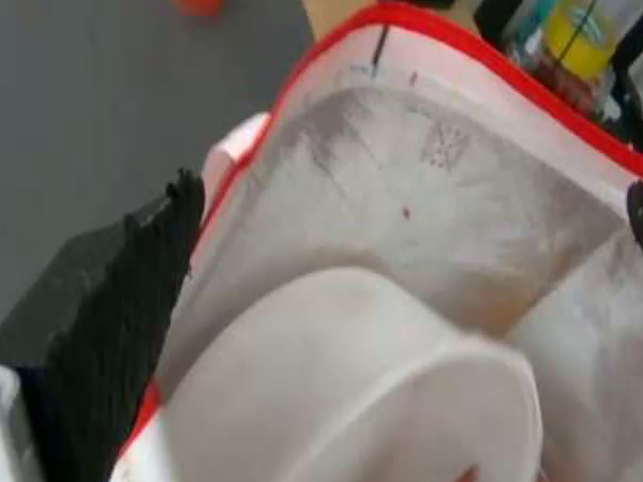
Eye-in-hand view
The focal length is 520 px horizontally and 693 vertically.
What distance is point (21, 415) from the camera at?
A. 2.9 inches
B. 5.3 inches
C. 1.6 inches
A
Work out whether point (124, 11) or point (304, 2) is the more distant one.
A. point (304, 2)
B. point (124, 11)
A
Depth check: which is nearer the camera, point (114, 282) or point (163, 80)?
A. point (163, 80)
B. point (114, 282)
B
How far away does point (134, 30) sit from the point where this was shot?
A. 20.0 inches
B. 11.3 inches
A
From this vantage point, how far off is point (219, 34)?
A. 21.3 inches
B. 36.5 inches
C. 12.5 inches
A
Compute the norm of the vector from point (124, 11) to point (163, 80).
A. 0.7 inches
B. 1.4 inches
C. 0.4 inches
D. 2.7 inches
D
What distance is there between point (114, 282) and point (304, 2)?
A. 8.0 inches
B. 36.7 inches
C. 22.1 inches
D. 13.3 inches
C
